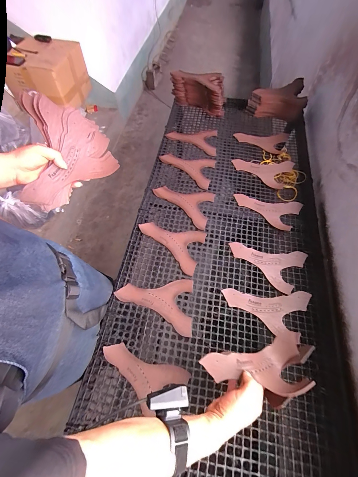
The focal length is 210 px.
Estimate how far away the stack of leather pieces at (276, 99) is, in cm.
93.8
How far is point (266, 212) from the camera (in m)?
0.74
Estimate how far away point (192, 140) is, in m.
0.88
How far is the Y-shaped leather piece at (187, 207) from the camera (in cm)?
75.0
